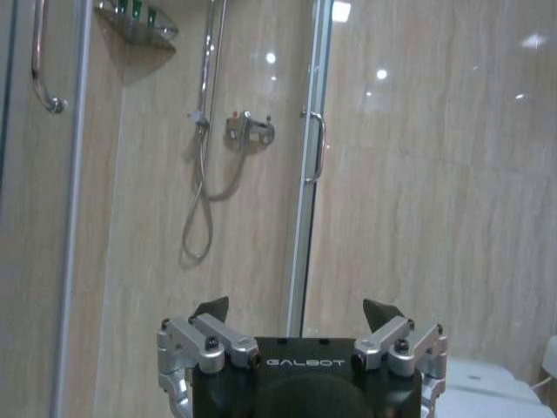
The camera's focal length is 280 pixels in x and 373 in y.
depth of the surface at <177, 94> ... 121.3 cm
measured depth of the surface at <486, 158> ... 119.3 cm
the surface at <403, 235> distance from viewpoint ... 119.5 cm
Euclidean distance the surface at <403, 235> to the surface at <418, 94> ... 45.2 cm
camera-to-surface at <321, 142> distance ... 81.9 cm
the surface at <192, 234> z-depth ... 119.8 cm
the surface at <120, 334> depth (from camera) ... 118.7 cm
